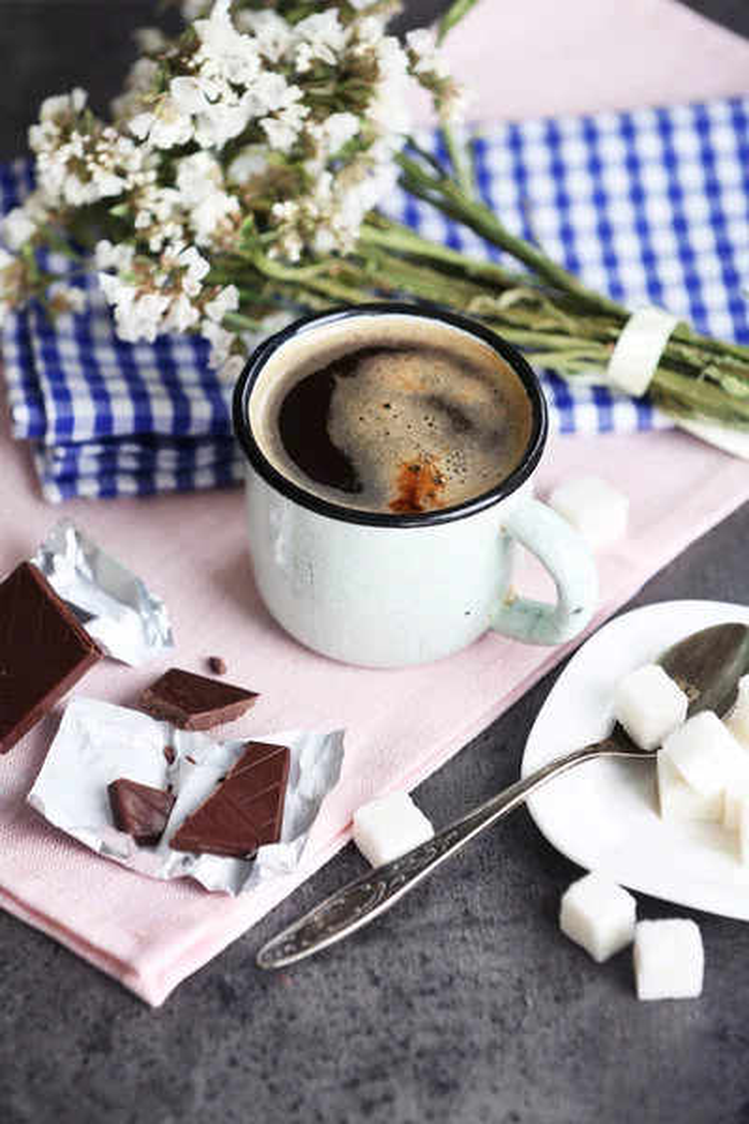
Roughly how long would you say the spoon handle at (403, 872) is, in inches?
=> I'd put the spoon handle at (403, 872) at 3.7 inches.
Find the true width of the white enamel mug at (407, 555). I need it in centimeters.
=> 8.8 centimeters
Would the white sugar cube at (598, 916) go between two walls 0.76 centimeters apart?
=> no
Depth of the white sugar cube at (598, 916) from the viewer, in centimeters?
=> The white sugar cube at (598, 916) sits about 52.1 centimeters away.
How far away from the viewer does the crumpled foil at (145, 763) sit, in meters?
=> I'd say 0.556 meters.
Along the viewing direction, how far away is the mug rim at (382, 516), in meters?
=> 0.548 meters.
